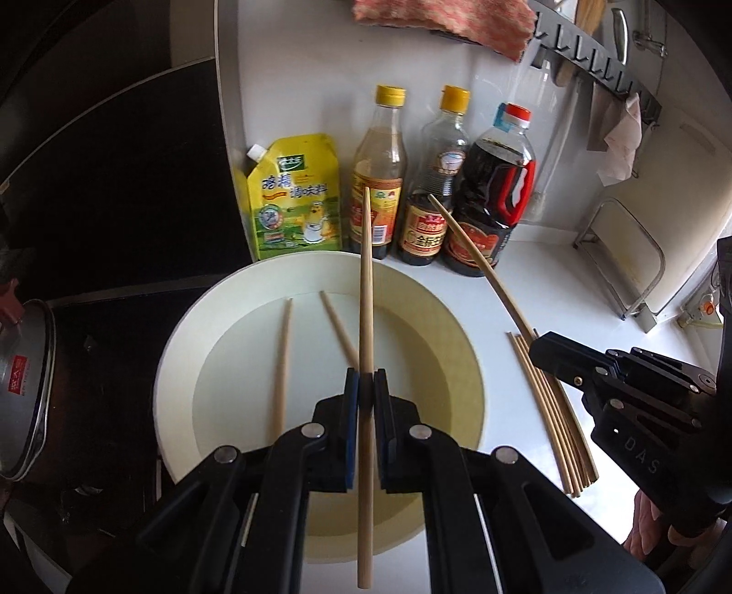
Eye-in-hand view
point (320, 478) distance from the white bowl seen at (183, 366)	23.2 centimeters
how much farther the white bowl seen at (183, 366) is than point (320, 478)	16.3 centimeters
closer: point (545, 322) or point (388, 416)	Point (388, 416)
